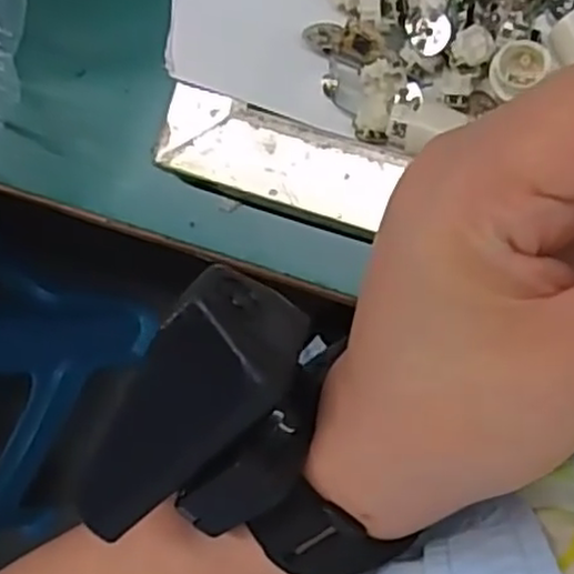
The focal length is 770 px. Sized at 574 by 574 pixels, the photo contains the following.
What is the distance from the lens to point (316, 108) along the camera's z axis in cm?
28.8

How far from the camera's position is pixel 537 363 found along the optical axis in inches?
5.42

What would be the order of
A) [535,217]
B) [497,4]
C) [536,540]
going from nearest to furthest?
[535,217] → [536,540] → [497,4]

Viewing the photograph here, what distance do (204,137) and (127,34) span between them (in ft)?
0.26

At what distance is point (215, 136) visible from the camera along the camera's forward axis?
0.968ft

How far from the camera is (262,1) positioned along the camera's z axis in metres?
0.29

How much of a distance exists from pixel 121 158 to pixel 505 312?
252 millimetres

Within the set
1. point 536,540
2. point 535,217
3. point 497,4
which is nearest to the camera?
point 535,217

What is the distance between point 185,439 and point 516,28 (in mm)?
186

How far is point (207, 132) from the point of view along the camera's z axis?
0.971ft

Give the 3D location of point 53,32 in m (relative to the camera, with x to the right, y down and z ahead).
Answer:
(-0.091, -0.100, 0.331)

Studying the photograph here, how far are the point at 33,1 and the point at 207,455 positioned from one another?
0.22m

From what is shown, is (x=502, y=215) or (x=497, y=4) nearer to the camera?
(x=502, y=215)

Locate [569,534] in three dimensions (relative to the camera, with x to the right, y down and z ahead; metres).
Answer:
(0.069, 0.061, 0.179)

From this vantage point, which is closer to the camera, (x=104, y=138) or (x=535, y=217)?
(x=535, y=217)

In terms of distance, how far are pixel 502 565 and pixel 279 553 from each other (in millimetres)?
56

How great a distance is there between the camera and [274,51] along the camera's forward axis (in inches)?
11.39

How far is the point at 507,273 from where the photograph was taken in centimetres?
13.7

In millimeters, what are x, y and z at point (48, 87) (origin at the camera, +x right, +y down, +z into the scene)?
(-94, -79, 333)

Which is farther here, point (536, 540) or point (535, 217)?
point (536, 540)

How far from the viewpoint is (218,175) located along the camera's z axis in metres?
0.29

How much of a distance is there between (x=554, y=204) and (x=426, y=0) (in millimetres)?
169

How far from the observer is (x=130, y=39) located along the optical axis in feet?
1.14
